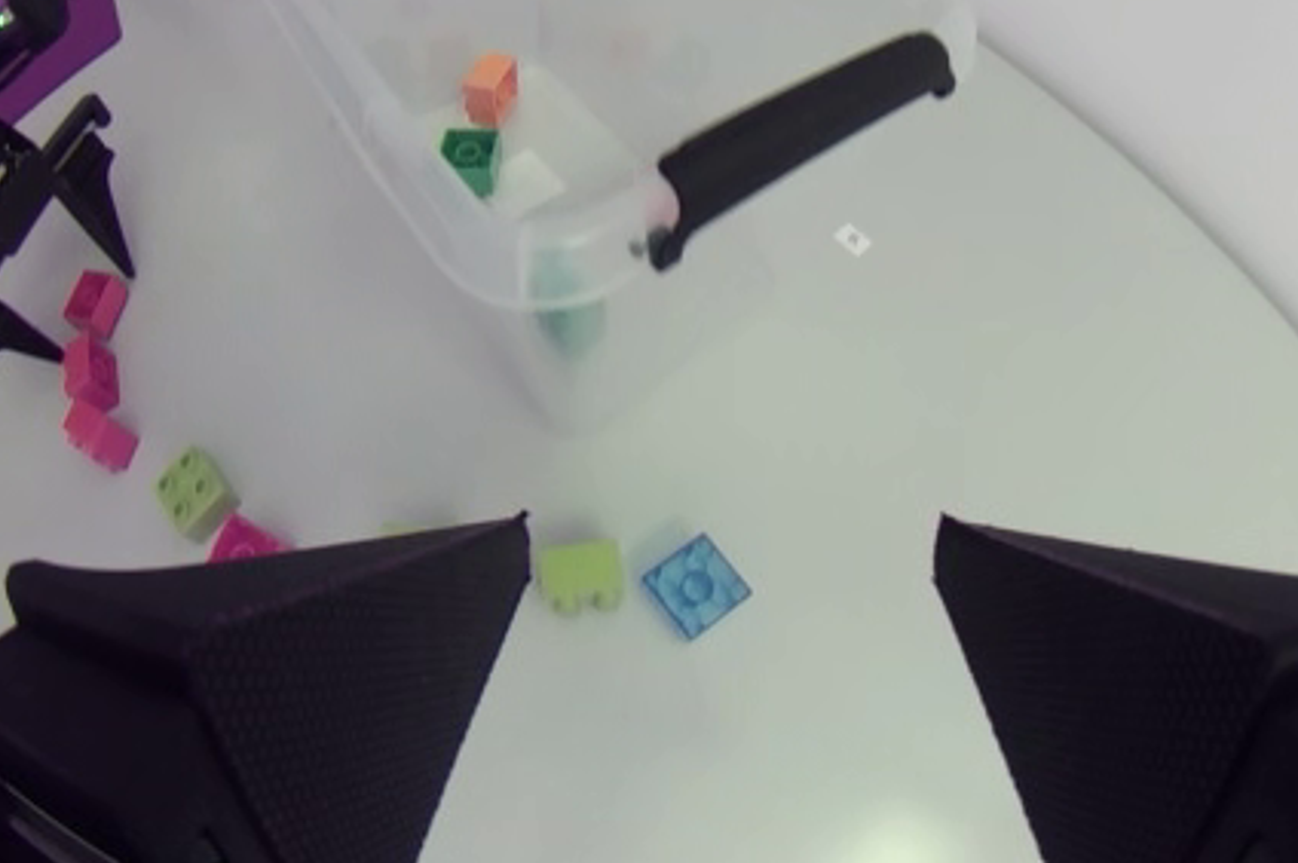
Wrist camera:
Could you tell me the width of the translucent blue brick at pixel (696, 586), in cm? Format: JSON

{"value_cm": 3.2}

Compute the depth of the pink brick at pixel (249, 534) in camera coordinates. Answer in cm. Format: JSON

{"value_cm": 23.3}

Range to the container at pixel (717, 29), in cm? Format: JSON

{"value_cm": 29.3}

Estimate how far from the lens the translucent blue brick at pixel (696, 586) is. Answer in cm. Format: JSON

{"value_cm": 26.3}

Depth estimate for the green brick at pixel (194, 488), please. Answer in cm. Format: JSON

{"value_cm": 23.5}

